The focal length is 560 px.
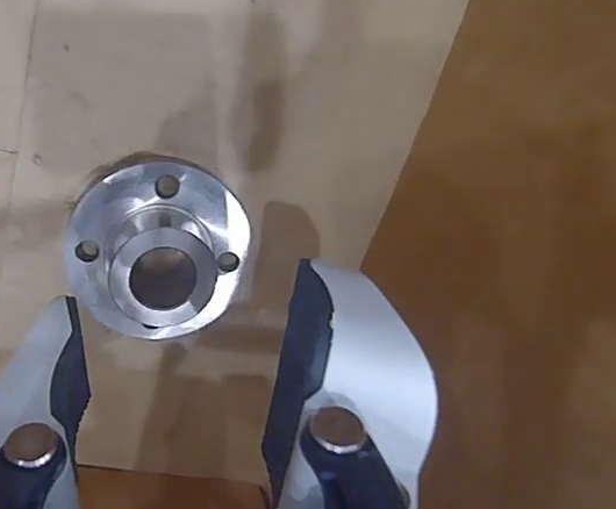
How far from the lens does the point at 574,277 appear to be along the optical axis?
0.397ft

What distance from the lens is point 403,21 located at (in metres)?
0.167

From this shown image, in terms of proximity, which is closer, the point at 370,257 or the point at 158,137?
the point at 158,137

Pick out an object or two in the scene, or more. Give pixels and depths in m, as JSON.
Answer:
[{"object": "metal flange", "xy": [159, 260], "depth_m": 0.163}]

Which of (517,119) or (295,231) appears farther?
(295,231)

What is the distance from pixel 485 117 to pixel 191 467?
0.158 m

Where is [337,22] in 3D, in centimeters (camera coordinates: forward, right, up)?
(16.1, 0.7, 6.3)

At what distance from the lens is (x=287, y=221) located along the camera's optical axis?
180 mm

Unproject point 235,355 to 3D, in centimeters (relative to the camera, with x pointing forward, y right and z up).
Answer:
(19.4, -2.7, -3.6)

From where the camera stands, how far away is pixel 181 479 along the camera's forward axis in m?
0.206

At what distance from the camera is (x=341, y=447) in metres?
0.087

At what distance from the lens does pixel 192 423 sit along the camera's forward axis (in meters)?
0.200

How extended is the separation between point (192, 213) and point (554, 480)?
0.359 ft

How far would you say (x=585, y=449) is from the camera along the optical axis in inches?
4.33

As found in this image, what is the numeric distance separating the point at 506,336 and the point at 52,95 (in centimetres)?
12.9

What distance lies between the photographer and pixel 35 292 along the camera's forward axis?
16.1 cm
